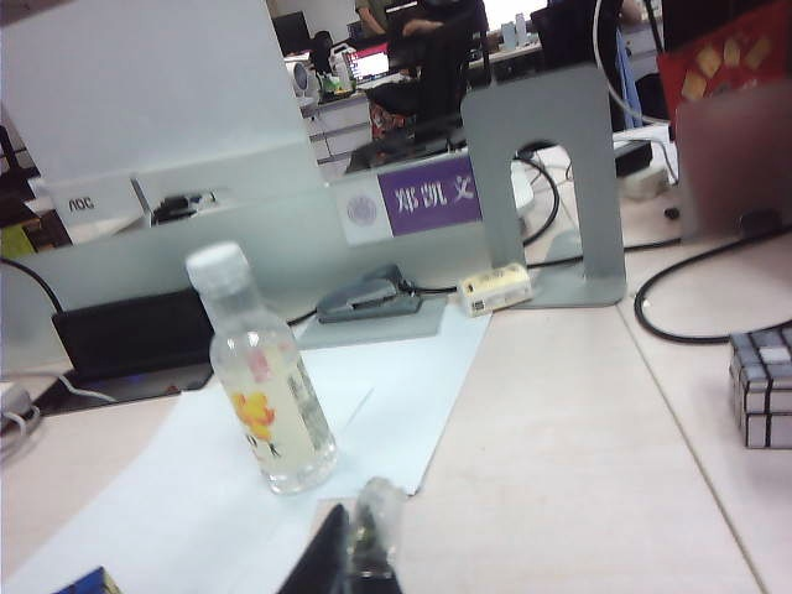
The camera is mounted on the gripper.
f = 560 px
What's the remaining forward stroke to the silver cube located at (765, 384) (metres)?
about 0.223 m

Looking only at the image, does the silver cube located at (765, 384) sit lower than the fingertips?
no

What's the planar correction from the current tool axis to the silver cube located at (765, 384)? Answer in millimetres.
237 mm to the right / 157 mm down

